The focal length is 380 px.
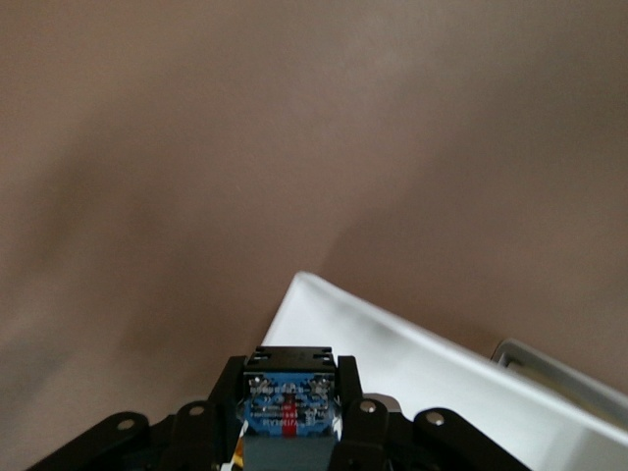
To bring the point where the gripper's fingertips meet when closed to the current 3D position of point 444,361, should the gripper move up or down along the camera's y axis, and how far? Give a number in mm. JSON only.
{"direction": "down", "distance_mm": 49}

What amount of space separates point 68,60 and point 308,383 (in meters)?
0.322

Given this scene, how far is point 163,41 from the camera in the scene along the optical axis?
12.02 inches

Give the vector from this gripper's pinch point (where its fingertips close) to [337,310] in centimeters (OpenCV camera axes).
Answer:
(2.9, 0.4, 16.7)

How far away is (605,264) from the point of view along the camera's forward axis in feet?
1.126

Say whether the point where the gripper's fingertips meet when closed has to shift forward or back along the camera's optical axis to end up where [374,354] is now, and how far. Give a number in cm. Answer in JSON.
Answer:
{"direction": "forward", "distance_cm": 16.8}

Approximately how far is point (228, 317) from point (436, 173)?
218mm

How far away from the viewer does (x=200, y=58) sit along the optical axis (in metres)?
0.308

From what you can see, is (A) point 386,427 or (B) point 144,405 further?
(B) point 144,405

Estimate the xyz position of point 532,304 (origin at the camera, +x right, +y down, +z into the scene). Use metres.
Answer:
(0.196, 0.061, 0.342)

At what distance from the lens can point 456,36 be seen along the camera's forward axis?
1.046 feet

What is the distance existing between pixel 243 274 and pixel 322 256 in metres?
0.069

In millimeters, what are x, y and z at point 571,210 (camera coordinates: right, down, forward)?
(228, -24, 337)

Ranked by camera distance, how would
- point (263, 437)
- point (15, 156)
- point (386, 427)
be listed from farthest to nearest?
1. point (15, 156)
2. point (263, 437)
3. point (386, 427)

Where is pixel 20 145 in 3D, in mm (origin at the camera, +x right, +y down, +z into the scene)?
(-241, -74, 306)

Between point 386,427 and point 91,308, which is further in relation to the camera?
point 91,308

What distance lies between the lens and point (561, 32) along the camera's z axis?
32.3 centimetres

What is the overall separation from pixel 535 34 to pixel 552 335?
0.874 ft

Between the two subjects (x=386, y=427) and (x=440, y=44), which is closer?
(x=386, y=427)

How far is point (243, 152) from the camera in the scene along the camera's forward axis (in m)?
0.317

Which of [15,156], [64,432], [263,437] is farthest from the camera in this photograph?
[64,432]

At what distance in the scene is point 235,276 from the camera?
0.325 m

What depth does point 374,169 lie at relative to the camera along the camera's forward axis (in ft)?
1.063

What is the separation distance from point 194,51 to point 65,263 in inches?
8.13

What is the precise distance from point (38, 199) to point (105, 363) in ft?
0.487

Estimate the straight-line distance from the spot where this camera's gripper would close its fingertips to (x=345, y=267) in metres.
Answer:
0.173

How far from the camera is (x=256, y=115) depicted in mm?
315
